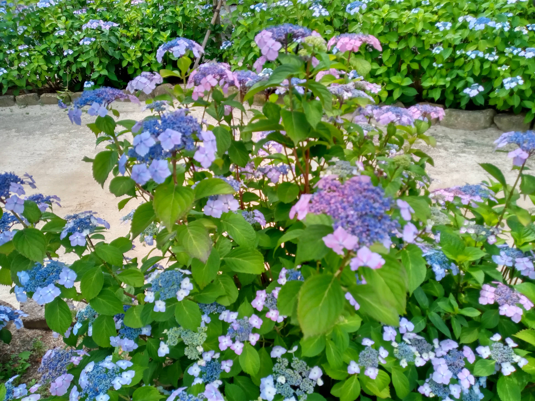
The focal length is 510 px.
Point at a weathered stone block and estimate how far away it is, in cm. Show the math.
Location: (468, 119)
Edge pixels: (440, 122), (493, 118)
Apparent span = √((493 - 440)² + (122 - 118)²) = 53 px
Physical span ≈ 28.7 cm
Depth = focal length · physical span / apparent span = 510 · 28.7 / 53 = 276.2 cm
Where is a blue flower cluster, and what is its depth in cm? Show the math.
Location: (356, 209)
Edge pixels: (321, 188), (395, 229)
Apparent span = √((395 - 321)² + (229 - 188)²) = 85 px
Physical span ≈ 11.7 cm
Depth = focal length · physical span / apparent span = 510 · 11.7 / 85 = 70.2 cm
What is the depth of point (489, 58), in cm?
250.8
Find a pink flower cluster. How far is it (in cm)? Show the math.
Location: (353, 41)
Edge pixels: (327, 42), (379, 41)
Apparent span = √((379 - 327)² + (42 - 41)²) = 52 px
Physical span ≈ 11.9 cm
Depth = focal length · physical span / apparent span = 510 · 11.9 / 52 = 116.7 cm
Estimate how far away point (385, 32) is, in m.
2.743
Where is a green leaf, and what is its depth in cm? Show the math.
Location: (319, 304)
Edge pixels: (310, 335), (328, 274)
Apparent span = √((328 - 310)² + (335 - 274)²) = 64 px
Physical span ≈ 9.3 cm
Depth = focal length · physical span / apparent span = 510 · 9.3 / 64 = 74.1 cm
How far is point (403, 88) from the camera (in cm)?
281.2
